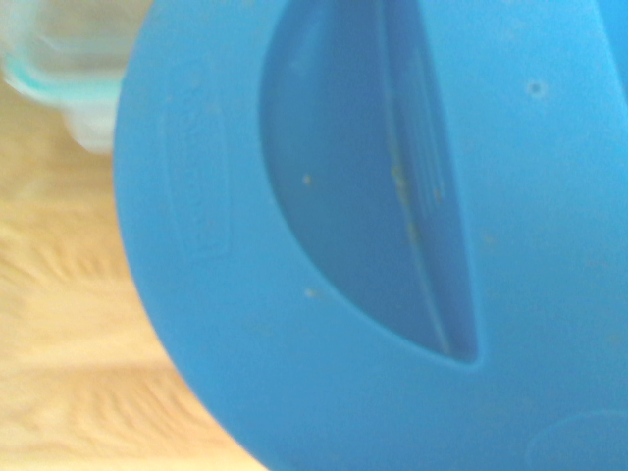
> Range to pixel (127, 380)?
32.9 centimeters.
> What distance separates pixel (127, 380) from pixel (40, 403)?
4.7 centimeters.
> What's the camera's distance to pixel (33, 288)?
34.4 centimeters.
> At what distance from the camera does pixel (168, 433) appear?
32.1 centimeters.
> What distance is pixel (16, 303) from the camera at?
34.1 centimeters.
